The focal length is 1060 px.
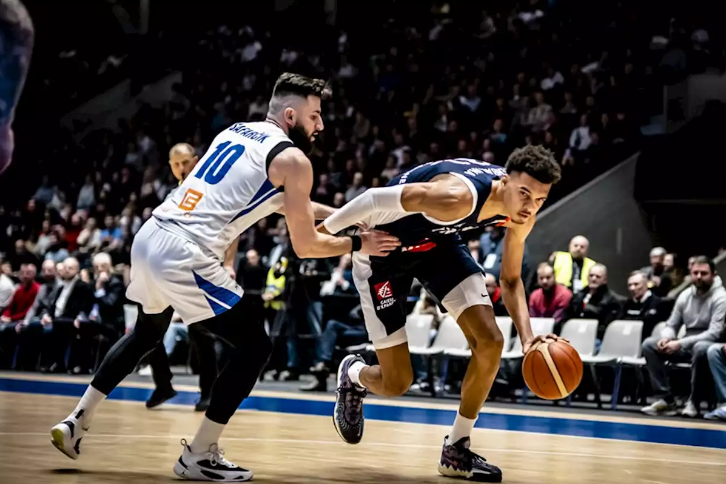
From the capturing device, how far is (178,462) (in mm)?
4396

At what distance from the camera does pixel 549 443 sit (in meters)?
6.32

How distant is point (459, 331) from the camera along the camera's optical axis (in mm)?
9995

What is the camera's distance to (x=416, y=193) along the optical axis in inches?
180

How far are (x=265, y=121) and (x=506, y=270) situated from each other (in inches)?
52.8

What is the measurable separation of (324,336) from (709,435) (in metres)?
4.61

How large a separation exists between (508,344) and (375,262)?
15.5ft

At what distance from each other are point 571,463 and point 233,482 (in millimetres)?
1866

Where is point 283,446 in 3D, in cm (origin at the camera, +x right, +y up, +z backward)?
(-43, -111, -572)

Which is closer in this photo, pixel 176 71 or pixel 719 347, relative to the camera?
pixel 719 347

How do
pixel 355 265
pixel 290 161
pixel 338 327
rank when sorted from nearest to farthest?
pixel 290 161 → pixel 355 265 → pixel 338 327

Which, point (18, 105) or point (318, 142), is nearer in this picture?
point (318, 142)

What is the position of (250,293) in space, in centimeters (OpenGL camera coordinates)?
(-123, -56, -1150)

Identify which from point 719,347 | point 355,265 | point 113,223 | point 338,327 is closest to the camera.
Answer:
point 355,265

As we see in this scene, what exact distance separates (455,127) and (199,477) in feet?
35.1

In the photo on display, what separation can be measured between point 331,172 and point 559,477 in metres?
10.4

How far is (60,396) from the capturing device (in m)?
8.94

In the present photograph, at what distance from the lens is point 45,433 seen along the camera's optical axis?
5989 millimetres

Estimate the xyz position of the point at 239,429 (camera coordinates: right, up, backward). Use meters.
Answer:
(-0.77, -1.17, -6.61)

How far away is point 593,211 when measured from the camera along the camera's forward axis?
12.6 m

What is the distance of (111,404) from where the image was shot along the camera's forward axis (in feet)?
26.9

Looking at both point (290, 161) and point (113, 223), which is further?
point (113, 223)

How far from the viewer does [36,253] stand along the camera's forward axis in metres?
15.5
